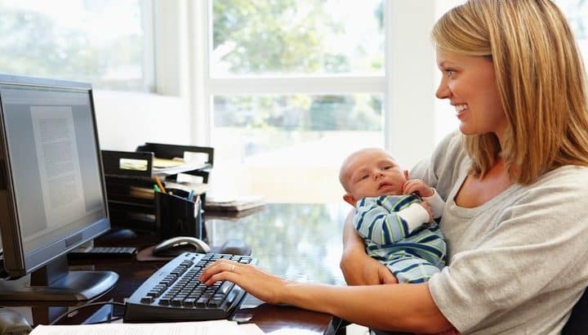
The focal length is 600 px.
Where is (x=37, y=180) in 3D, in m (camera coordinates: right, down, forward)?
(-0.50, 0.03, 1.16)

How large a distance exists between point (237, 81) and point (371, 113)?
78 centimetres

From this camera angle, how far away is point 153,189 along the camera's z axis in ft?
6.24

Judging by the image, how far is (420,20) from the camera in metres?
3.03

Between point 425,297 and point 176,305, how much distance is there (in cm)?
45

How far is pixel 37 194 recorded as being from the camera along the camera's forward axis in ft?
3.79

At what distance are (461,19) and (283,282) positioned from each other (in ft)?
2.09

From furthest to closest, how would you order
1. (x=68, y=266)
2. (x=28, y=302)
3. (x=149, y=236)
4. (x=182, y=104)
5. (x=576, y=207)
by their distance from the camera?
(x=182, y=104), (x=149, y=236), (x=68, y=266), (x=28, y=302), (x=576, y=207)

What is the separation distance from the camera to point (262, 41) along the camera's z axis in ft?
11.0

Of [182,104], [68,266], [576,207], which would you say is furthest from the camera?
[182,104]

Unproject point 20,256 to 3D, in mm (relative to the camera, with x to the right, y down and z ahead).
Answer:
(-486, 157, 1057)

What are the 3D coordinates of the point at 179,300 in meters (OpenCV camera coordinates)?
(-0.21, 0.24, 1.07)

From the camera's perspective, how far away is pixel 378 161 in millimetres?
1631

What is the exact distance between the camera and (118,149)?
91.2 inches

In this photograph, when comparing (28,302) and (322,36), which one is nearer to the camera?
(28,302)

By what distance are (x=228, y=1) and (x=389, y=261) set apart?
2.43 meters

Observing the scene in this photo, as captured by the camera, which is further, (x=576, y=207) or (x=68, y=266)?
(x=68, y=266)

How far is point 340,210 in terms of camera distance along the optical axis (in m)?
2.49

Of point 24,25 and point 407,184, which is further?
point 24,25

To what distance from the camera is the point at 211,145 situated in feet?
11.3

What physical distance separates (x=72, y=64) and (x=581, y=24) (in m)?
2.49

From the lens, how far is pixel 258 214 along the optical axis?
2.39 metres

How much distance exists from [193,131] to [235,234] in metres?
1.50
